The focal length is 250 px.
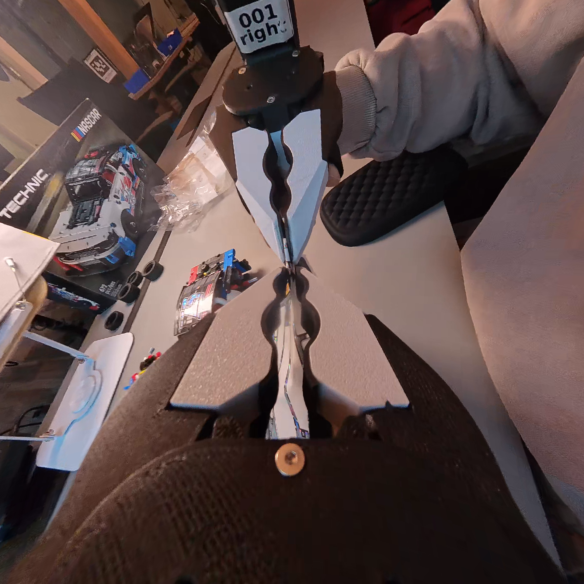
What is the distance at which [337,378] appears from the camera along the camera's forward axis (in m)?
0.071

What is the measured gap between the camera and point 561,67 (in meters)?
0.204

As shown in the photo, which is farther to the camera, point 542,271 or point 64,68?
point 64,68

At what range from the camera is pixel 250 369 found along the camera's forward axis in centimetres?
7.4

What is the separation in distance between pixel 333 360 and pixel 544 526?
0.213 m

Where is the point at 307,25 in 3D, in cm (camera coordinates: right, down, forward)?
(5.2, -89.1, 81.9)

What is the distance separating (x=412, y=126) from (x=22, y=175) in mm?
668

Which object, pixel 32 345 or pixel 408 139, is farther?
pixel 32 345

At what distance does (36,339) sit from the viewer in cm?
41.5

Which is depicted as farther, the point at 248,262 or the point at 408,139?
the point at 248,262

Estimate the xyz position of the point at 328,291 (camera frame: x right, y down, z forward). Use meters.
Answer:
(0.016, 0.000, 0.109)

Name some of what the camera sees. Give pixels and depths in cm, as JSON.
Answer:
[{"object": "half-built car", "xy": [208, 292], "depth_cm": 32.5}, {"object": "glossy sticker sheet", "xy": [289, 395], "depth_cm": 27.4}, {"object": "table", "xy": [395, 284], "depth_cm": 28.3}]

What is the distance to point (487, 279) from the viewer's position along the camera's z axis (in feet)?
0.702

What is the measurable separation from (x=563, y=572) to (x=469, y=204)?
1.121ft

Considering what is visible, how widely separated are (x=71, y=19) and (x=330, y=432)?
17.007ft

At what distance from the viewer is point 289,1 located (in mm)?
151

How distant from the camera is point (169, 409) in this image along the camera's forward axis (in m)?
0.063

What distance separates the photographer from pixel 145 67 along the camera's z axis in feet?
8.023
